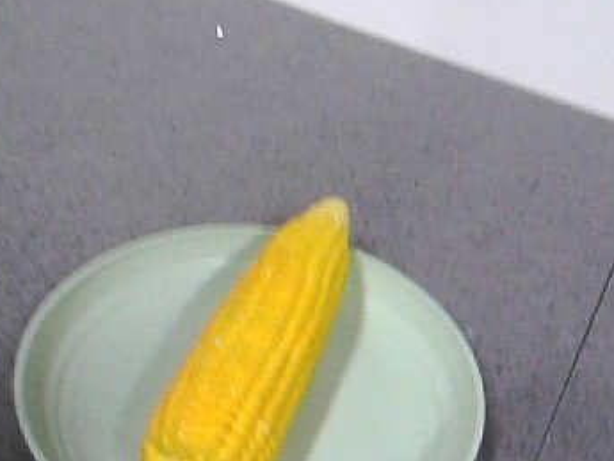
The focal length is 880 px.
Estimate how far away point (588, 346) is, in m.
0.459
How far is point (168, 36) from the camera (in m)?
0.632
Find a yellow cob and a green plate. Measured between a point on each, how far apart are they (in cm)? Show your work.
Yellow cob: pixel (223, 419), depth ≈ 32.4 cm
Green plate: pixel (397, 403), depth ≈ 39.7 cm
Offset across the image ≈ 6.9 cm
Depth offset = 39.7 - 32.4 = 7.3 cm
Total distance = √(offset across the image² + depth offset²) = √(6.9² + 7.3²) = 10.0 cm
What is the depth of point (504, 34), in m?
0.654
